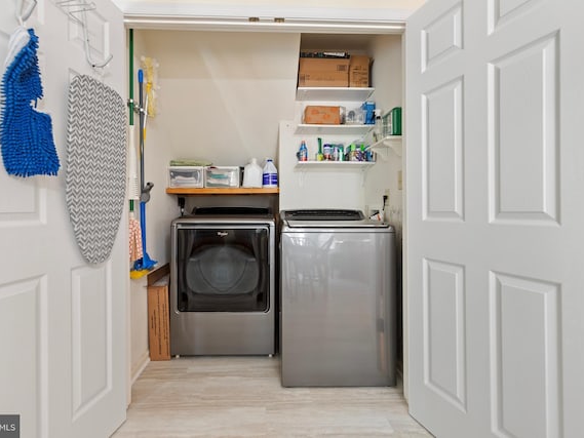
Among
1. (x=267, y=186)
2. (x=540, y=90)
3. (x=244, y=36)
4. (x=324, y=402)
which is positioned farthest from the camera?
(x=267, y=186)

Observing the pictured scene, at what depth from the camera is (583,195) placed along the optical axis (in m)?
0.97

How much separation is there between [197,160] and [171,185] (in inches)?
13.8

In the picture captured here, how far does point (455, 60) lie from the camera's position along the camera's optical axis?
1.37 meters

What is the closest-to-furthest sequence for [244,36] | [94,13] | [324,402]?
[94,13] < [324,402] < [244,36]

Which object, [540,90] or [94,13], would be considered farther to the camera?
[94,13]

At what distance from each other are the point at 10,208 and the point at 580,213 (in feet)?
5.47

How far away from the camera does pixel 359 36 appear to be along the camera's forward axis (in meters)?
2.48

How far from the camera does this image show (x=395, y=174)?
208 centimetres

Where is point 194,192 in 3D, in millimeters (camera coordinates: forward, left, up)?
(2577, 770, 210)

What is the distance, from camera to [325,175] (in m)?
2.69

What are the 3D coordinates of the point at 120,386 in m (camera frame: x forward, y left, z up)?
(1.51, 0.80, -0.78)

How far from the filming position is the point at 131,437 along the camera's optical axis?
1453mm

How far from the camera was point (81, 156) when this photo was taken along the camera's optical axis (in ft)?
3.97

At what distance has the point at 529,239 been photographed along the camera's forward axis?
1095 millimetres

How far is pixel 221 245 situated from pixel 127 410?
109 centimetres

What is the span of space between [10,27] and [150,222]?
1.37 meters

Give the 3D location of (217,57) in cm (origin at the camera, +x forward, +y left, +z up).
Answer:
(225, 51, 110)

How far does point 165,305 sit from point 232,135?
4.62 ft

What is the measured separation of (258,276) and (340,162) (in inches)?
40.5

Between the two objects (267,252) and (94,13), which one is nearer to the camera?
(94,13)

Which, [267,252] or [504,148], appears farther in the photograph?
[267,252]

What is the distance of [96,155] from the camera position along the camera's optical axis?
1.29 m
